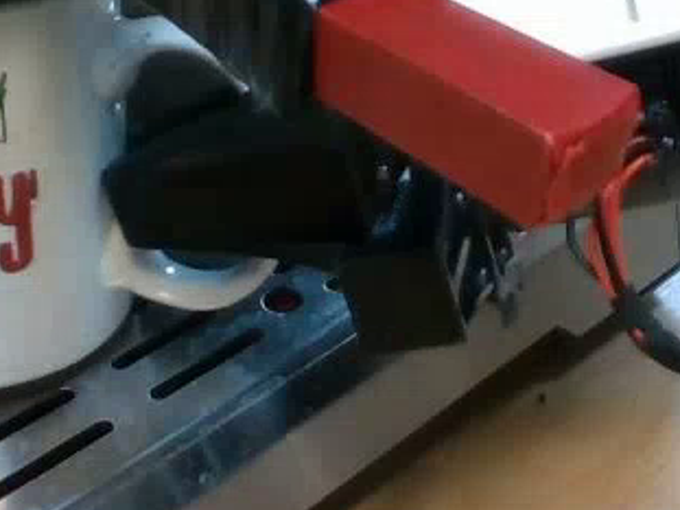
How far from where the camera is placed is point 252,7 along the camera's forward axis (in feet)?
0.660

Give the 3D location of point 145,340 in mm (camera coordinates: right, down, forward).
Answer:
(-50, 22, 341)

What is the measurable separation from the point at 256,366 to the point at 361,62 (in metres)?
0.157

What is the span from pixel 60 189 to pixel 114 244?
0.025m

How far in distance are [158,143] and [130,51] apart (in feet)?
0.070

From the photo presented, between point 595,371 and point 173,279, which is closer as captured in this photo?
point 173,279

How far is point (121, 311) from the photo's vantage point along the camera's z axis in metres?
0.334

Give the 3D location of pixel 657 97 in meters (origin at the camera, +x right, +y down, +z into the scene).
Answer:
(0.063, -0.031, 0.263)

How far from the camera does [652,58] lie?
260 mm

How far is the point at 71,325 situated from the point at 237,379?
43mm

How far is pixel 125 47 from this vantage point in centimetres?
29.3

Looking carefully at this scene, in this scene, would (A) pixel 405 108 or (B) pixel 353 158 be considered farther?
(B) pixel 353 158

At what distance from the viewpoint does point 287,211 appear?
0.284m

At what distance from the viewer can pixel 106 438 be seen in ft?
1.031

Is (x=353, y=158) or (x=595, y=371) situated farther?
(x=595, y=371)

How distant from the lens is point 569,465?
1.263 feet

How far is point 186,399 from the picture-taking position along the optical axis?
325 mm

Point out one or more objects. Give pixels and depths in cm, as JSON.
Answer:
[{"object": "red block", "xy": [477, 103], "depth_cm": 17.8}]
